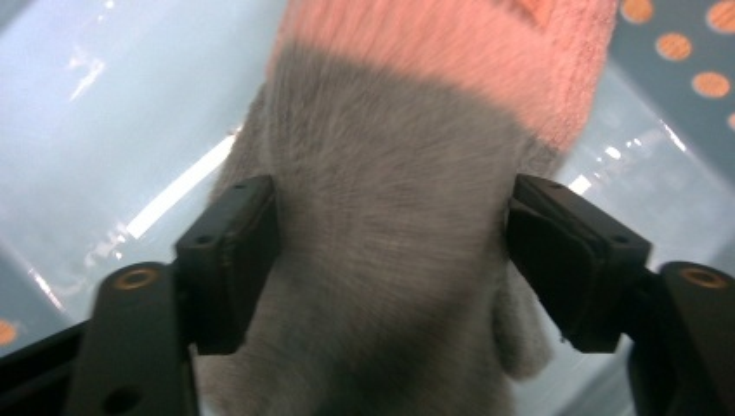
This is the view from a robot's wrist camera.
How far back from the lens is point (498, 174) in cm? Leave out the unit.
9.9
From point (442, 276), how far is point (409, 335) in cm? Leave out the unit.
1.7
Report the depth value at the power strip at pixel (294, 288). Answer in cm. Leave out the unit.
No power strip visible.
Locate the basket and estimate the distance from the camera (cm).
(104, 130), 13.3 centimetres
